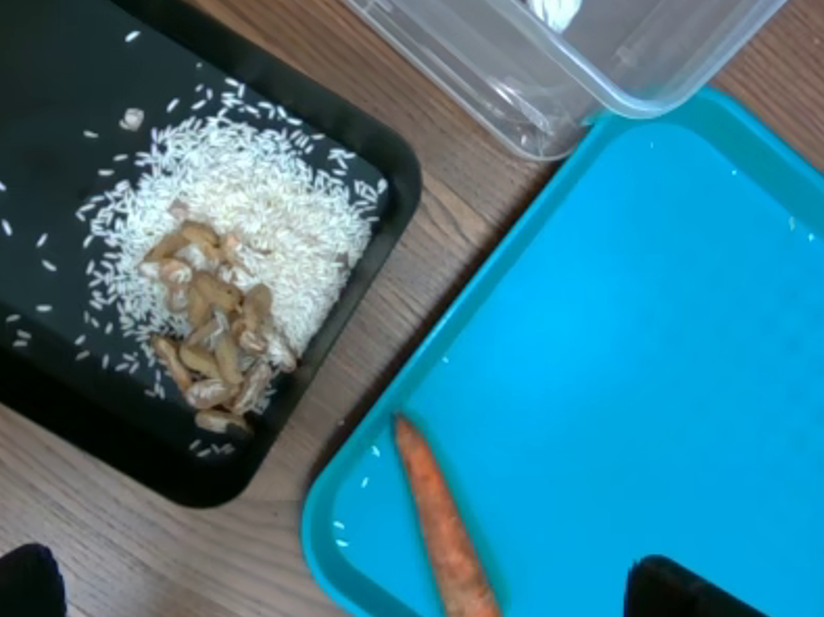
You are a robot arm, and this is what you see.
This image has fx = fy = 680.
### If someone wants to set a spoon beside the carrot near 457,570 on the same side as the gripper, which side, right or left, in the camera's view should they use?
Left

### Looking through the wrist camera, on which side of the gripper would you not find the carrot near 457,570: right or left?
Left

### If we cropped this photo down to only its right half, would the part of the teal tray near 704,384 still be in it?
Yes

